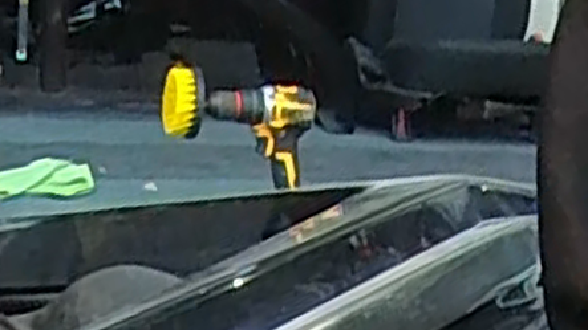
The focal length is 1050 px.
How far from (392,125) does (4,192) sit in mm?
1076

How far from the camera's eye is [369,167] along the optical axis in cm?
226.6

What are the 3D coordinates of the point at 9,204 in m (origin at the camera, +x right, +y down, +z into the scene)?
(-0.451, 0.063, 1.658)

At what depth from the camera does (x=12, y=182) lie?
1.663m

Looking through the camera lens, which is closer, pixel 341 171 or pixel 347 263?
pixel 347 263

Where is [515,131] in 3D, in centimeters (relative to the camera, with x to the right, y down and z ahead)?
(54.9, -8.2, 261.0)

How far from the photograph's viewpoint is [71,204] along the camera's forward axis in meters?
1.691

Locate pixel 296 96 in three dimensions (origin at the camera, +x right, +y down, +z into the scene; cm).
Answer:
(0.4, -9.3, 141.4)

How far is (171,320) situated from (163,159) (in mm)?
1700

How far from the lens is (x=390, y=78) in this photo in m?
2.481

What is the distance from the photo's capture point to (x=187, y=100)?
53.31 inches

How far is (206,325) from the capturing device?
0.276m

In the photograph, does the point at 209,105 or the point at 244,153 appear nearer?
the point at 209,105

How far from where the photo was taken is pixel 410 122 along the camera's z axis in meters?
2.494

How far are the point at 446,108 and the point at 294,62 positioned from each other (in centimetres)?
39.1

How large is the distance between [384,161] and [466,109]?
37.4 cm

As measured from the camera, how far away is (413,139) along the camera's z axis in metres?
2.468

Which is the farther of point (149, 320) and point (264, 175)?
point (264, 175)

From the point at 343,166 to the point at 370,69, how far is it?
1.301 ft

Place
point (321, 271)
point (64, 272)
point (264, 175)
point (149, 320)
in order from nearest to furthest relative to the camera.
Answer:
point (149, 320), point (321, 271), point (64, 272), point (264, 175)

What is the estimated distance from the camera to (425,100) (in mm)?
2521

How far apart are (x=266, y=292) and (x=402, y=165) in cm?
206.4

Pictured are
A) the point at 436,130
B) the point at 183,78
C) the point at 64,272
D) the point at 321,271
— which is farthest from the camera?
the point at 436,130
